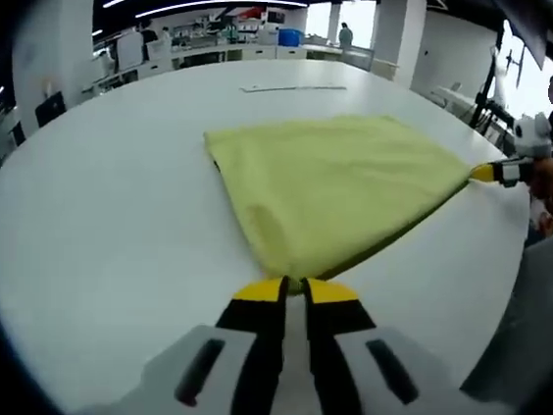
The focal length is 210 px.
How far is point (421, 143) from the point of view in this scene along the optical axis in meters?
0.277

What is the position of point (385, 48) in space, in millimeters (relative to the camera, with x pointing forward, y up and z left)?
(2834, 3211, -2165)

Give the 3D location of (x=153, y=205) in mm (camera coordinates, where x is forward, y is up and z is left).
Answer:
(178, 0, 121)

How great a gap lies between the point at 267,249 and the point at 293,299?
40 millimetres

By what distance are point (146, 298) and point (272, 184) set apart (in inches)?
5.76

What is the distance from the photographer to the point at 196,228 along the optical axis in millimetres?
163

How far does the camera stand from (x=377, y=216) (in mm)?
171

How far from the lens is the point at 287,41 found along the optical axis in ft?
6.505

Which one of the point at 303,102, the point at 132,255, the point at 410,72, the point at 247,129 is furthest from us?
the point at 410,72

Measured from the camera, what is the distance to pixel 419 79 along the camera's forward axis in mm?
3217

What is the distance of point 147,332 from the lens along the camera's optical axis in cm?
10.1

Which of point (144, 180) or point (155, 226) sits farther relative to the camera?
point (144, 180)

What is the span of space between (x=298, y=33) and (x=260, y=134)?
8.819ft

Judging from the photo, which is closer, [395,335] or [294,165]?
[395,335]

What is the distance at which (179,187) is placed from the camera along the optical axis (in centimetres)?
19.5

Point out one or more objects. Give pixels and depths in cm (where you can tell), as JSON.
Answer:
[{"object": "yellow-green garment", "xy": [337, 182], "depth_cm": 19.9}, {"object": "thin pale strip", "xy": [294, 88], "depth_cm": 45.4}, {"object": "white table", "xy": [107, 228]}]

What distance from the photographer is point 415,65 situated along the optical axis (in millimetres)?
2843

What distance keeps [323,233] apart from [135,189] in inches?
7.90
